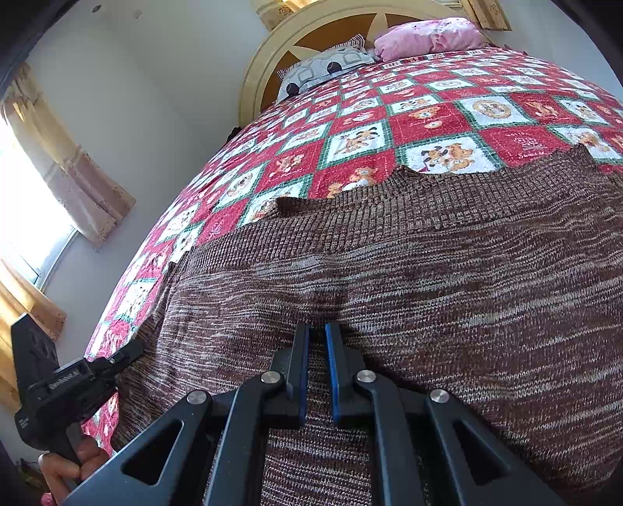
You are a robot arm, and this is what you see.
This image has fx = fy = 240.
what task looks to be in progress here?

Someone seems to be handling a knitted garment on the bed with grippers, maybe to fold or straighten it.

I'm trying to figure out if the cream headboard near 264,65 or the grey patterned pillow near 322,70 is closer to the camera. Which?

The grey patterned pillow.

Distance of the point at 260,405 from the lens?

6.4 centimetres.

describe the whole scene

A bedroom seen from a tilted, wide-angle view, with a bed under a patchwork-style cover and pillows against a curved headboard. A knitted garment is spread near the camera with dark gripper jaws over it, and a hand holds a black device at the lower left. There's a bright window with curtains on the left.

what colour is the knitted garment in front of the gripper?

It's brown with lighter flecks running through the knit.

